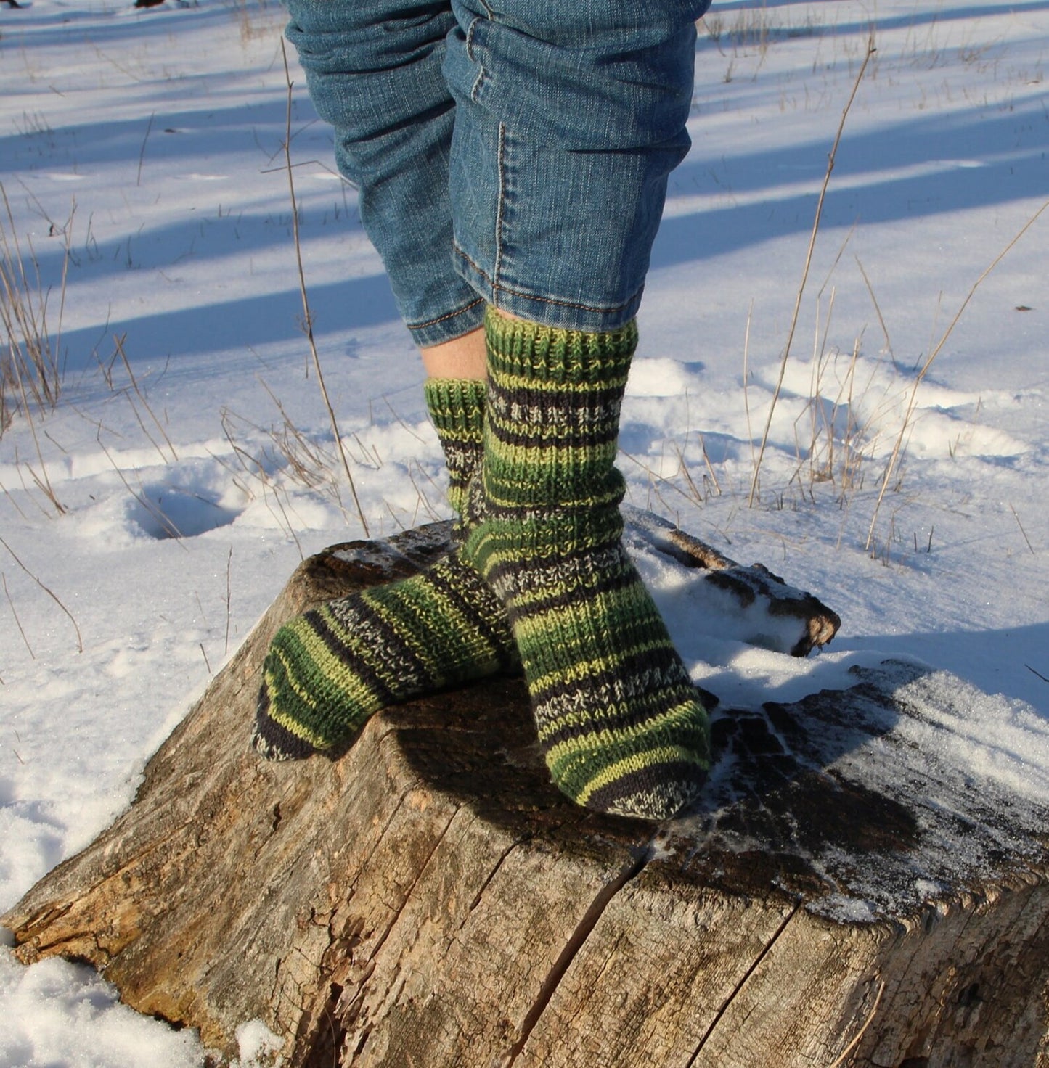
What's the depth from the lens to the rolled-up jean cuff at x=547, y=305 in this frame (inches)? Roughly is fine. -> Its depth is about 38 inches.
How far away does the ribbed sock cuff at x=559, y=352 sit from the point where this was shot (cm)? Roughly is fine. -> That's 98 centimetres.
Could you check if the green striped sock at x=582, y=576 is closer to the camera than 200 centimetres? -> yes
